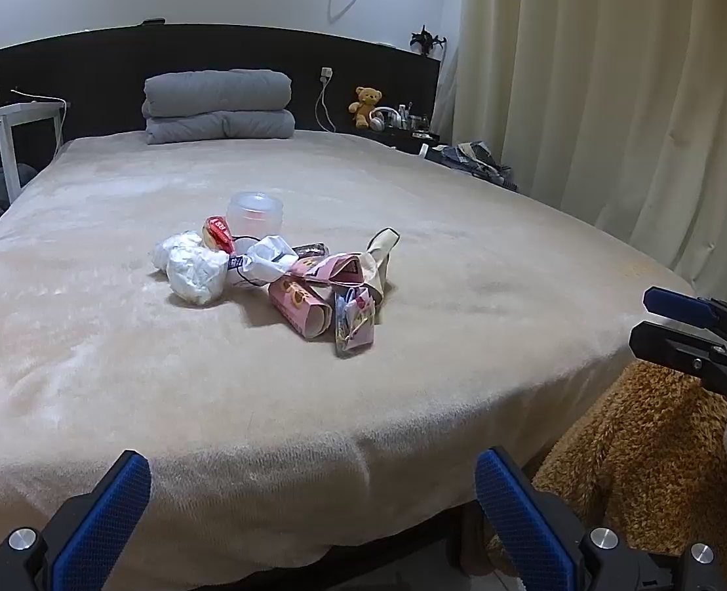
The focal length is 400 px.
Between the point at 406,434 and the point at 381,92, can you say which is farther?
the point at 381,92

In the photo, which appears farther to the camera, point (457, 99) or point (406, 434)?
point (457, 99)

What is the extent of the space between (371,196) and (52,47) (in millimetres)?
1840

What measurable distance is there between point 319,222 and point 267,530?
0.44m

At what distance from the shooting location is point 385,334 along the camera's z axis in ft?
1.22

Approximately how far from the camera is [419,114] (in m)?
2.43

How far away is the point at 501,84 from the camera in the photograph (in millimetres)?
1862

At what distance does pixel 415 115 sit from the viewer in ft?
7.93

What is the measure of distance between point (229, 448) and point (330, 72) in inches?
88.30

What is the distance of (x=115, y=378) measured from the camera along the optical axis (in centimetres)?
24.3

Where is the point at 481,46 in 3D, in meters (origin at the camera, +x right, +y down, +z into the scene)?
(0.690, -1.398, 1.895)

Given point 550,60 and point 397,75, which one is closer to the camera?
point 550,60

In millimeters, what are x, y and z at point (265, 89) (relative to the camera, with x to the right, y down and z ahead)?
(-380, -875, 1511)

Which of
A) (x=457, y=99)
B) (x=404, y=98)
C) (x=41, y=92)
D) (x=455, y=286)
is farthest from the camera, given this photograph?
(x=404, y=98)

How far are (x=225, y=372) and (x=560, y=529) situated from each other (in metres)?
0.26

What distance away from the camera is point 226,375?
27.6cm

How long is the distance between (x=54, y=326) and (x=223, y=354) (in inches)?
6.34

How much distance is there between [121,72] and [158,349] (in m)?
1.93

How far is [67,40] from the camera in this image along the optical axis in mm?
1263

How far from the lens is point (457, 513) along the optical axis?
60.7 centimetres

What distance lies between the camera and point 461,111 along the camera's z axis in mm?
2107

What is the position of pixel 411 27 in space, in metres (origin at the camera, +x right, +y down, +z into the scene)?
(0.357, -1.740, 2.197)

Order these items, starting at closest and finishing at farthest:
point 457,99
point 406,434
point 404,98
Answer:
point 406,434
point 457,99
point 404,98
